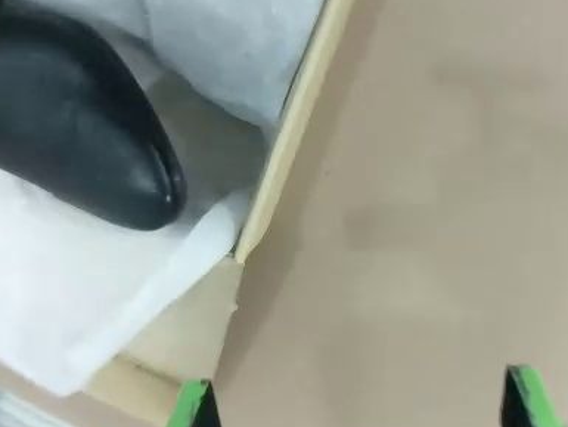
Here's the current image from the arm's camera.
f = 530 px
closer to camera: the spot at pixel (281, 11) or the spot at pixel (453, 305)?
The spot at pixel (281, 11)
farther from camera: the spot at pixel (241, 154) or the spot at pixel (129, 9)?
The spot at pixel (241, 154)
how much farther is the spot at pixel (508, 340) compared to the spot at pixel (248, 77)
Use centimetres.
12.7 cm
